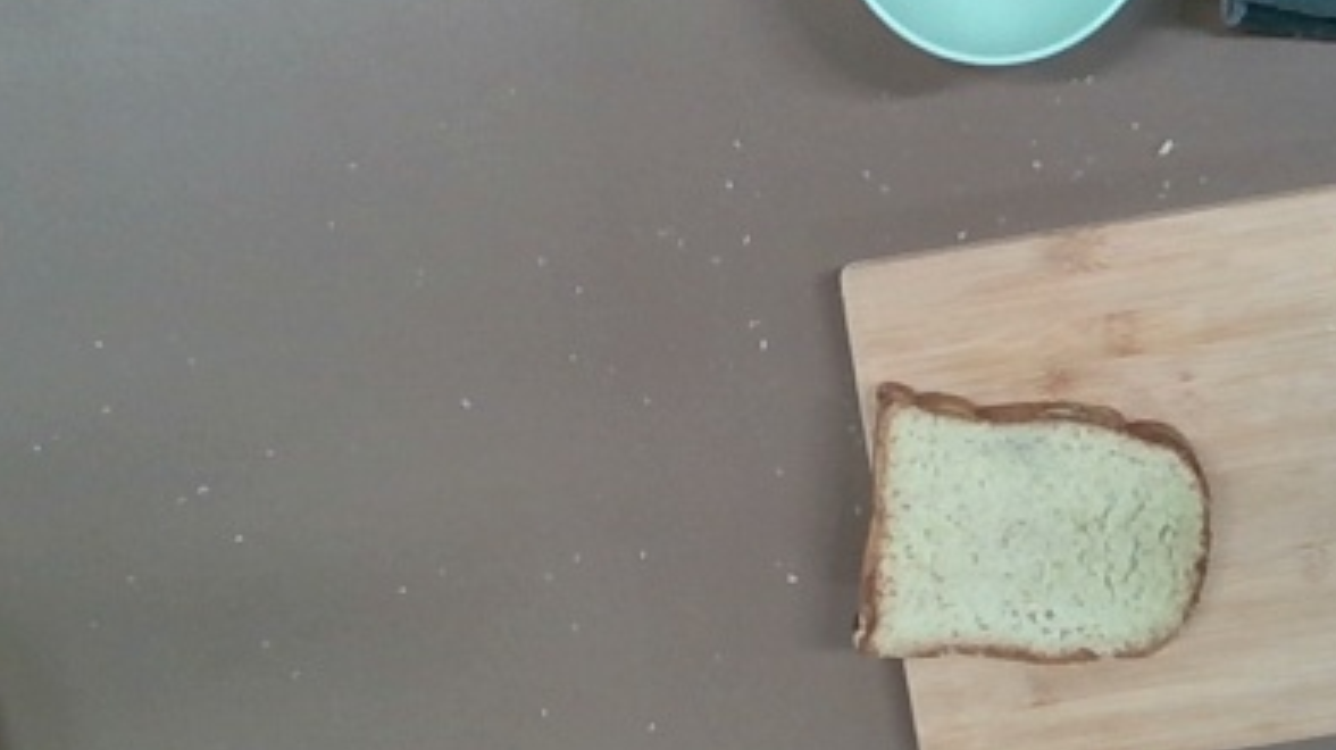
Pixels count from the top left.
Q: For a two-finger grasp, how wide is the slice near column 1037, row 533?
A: That'd be about 13.7 cm.
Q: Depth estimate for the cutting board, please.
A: Roughly 54.1 cm.
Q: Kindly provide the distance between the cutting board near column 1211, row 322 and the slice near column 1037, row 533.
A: Close to 11.2 cm.
